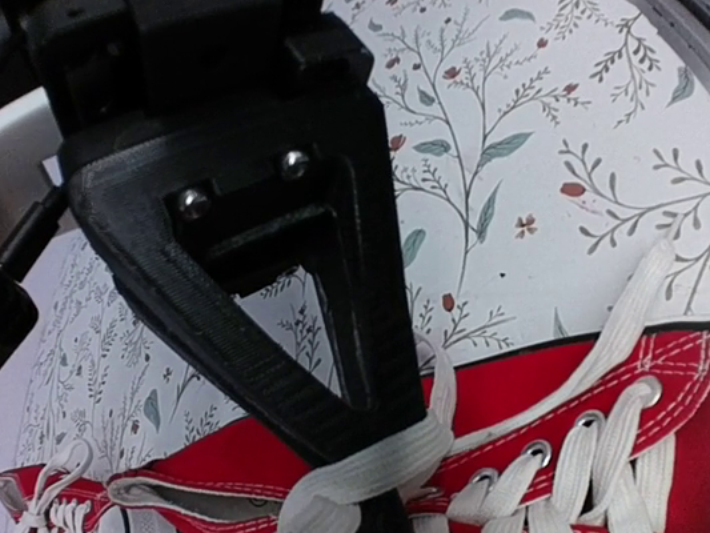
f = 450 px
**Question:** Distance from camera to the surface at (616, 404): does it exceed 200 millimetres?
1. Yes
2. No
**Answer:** 2

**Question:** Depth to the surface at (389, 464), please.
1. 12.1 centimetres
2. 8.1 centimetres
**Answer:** 2

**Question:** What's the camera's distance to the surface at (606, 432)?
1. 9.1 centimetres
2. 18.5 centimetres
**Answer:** 1

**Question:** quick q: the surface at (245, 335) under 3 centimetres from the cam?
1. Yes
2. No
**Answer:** 2

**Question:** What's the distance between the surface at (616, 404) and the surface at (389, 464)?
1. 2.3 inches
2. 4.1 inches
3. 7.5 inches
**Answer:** 1

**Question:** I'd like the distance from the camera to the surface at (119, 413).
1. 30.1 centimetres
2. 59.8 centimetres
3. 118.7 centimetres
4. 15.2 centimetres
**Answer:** 1

